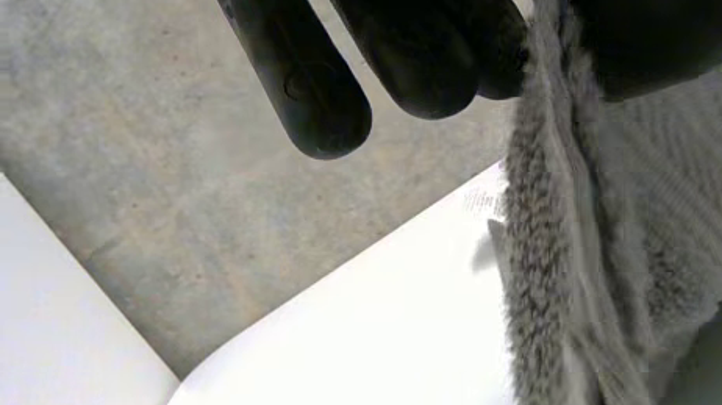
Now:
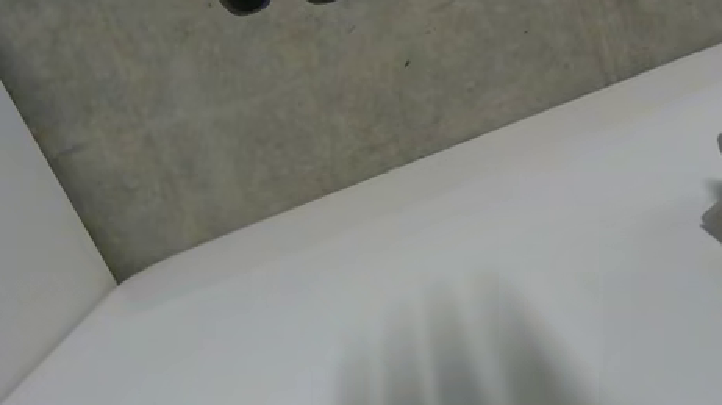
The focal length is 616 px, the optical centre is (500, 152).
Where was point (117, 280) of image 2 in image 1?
[179, 376]
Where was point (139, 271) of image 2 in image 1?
[201, 361]
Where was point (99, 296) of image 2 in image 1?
[164, 398]
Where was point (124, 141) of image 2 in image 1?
[156, 226]
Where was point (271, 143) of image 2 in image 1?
[310, 195]
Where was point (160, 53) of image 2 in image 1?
[176, 125]
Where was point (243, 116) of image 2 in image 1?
[275, 173]
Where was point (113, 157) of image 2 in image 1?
[148, 245]
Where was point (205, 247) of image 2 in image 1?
[264, 322]
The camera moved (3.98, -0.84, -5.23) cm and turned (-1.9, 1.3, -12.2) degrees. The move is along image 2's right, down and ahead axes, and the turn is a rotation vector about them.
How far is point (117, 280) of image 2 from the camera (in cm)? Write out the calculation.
Match in image 1: (179, 376)
Lens distortion: small
With the camera's turn undone = (179, 376) rotated by (1.9, -1.3, 12.2) degrees = (126, 282)
Parallax in x = 126 - 117 = 9 px, too small to triangulate
Depth ~ 63.5 cm
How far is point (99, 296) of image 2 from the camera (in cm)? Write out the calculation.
Match in image 1: (164, 398)
Lens distortion: small
With the camera's turn undone = (164, 398) rotated by (1.9, -1.3, 12.2) degrees = (107, 300)
Parallax in x = 107 - 99 = 8 px, too small to triangulate
Depth ~ 57.6 cm
